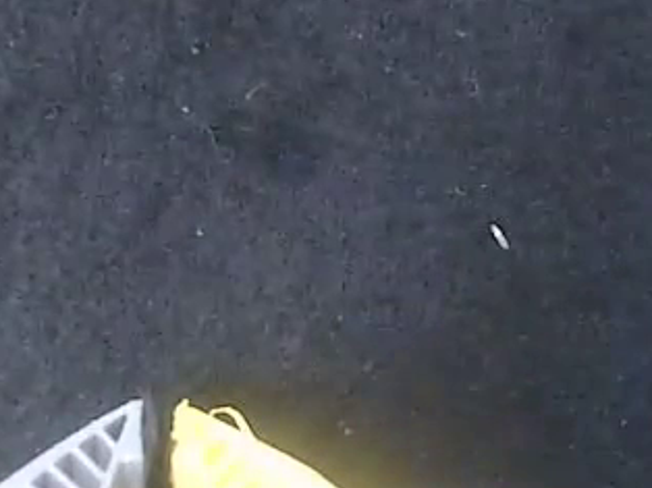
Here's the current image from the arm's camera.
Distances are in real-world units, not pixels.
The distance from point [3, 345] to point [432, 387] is 63 mm.
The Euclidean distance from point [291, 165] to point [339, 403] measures 36 mm.
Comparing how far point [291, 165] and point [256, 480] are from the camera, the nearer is point [256, 480].
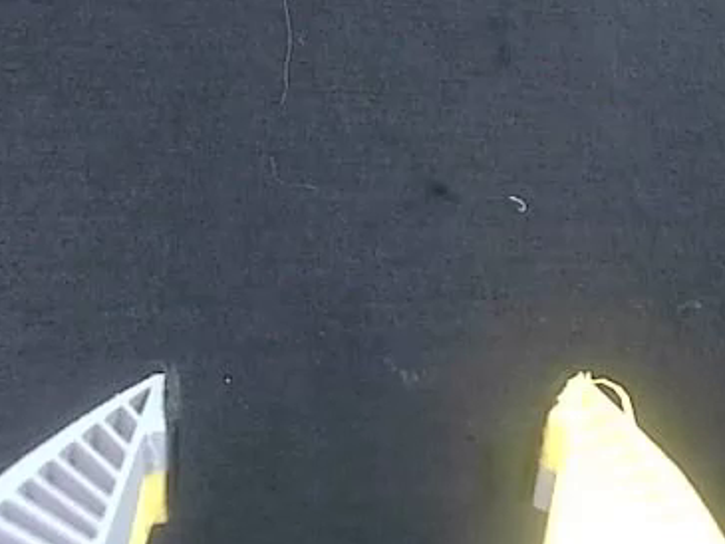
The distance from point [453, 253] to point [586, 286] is 52 mm.
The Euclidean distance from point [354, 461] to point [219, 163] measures 117 mm.
